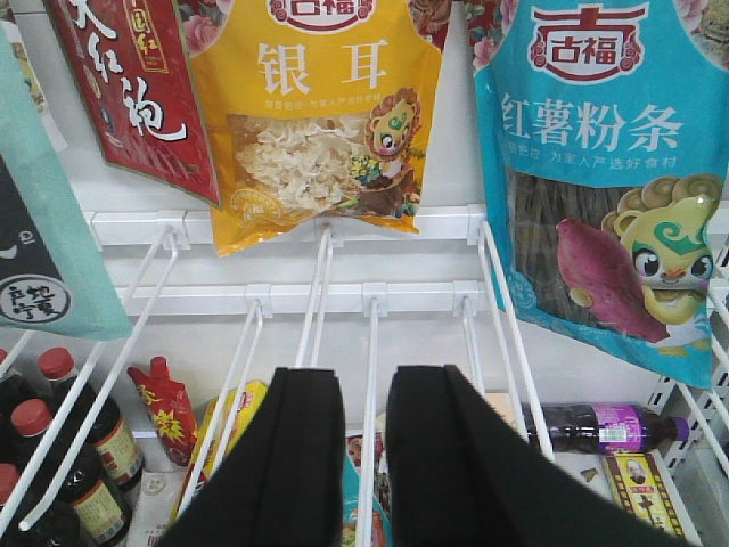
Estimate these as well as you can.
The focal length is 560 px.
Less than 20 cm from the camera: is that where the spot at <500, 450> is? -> Yes.
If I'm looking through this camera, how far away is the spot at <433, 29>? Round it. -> About 40 cm.
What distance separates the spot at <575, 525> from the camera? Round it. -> About 6 cm.
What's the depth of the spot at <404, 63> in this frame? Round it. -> About 40 cm.
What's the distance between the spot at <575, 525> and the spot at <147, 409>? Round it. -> About 71 cm.
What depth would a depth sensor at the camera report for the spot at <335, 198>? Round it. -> About 45 cm.
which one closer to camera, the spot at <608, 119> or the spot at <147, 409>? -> The spot at <608, 119>.
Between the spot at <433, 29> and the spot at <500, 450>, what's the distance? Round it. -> About 38 cm.
